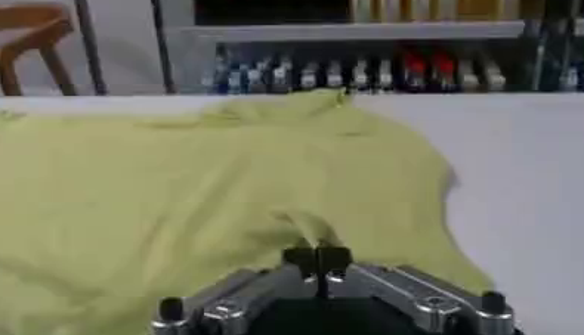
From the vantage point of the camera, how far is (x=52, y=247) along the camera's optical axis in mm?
350

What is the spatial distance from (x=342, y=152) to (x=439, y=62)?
37.78 inches

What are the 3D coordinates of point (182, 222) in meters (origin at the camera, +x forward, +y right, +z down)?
(0.368, -0.081, 0.040)

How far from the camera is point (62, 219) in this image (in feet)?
1.261

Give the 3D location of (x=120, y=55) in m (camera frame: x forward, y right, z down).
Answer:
(2.057, -0.720, -0.472)

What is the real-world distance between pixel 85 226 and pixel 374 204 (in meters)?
0.219

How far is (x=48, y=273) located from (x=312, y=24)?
1055 mm

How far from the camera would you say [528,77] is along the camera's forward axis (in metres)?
1.192

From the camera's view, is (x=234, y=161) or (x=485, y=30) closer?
(x=234, y=161)

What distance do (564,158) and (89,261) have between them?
38.9 cm

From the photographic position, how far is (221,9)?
1329 mm

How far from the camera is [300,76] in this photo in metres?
1.436

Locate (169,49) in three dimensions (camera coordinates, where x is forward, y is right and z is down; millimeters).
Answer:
(1285, -322, -311)

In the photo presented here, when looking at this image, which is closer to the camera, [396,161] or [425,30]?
[396,161]

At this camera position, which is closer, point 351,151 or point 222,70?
point 351,151

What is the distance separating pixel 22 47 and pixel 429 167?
136.9cm

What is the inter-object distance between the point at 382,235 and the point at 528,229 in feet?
0.334

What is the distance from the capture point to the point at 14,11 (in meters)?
1.733

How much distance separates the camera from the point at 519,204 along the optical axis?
36.1 centimetres

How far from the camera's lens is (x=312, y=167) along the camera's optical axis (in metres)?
0.431

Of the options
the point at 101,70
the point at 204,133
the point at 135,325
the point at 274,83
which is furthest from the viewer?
the point at 101,70

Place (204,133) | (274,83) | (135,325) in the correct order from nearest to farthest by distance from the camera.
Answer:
(135,325) → (204,133) → (274,83)

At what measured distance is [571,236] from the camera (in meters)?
0.323
